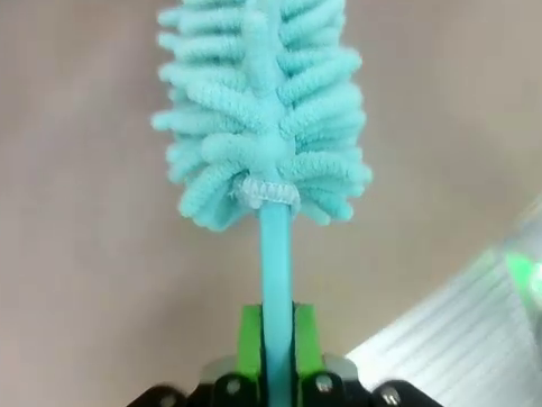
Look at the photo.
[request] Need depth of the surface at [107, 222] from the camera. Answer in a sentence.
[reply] From where the picture was taken, the surface at [107, 222] is about 307 millimetres away.
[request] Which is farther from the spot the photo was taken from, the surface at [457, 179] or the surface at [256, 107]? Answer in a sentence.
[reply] Measured from the camera, the farther of the surface at [457, 179] and the surface at [256, 107] is the surface at [457, 179].
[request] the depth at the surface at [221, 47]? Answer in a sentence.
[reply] The surface at [221, 47] appears at a camera distance of 131 millimetres.
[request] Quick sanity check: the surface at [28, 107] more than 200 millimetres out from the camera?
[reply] yep
